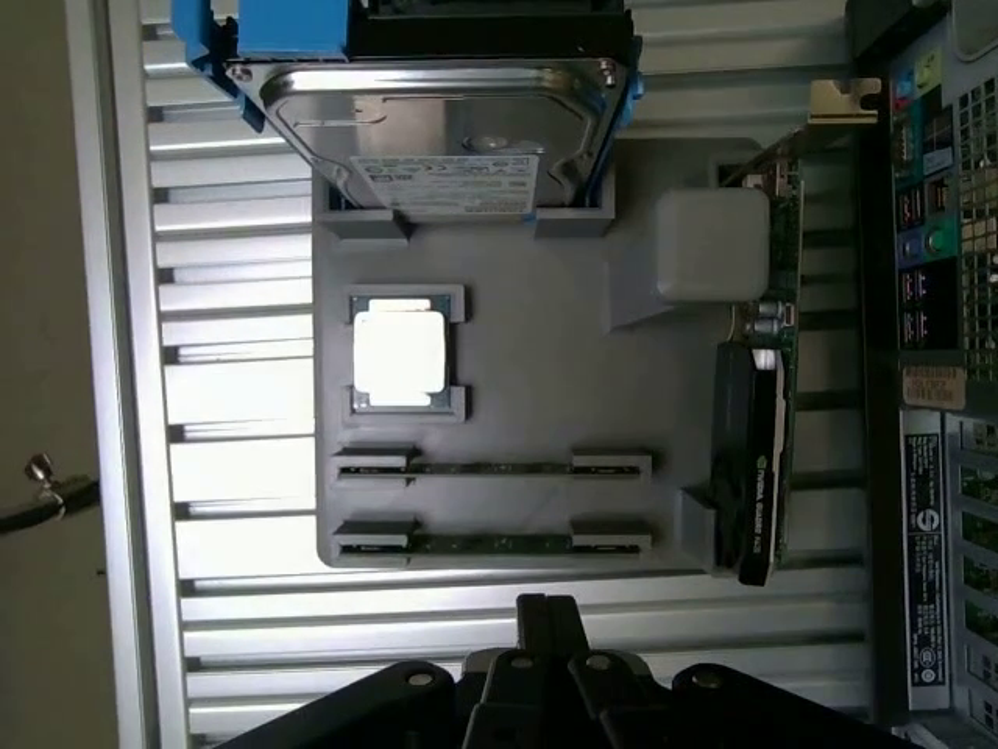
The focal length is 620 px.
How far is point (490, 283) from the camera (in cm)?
29.5
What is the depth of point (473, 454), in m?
0.298
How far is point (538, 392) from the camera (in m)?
0.296
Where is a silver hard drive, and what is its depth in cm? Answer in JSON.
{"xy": [452, 139], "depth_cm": 18.3}
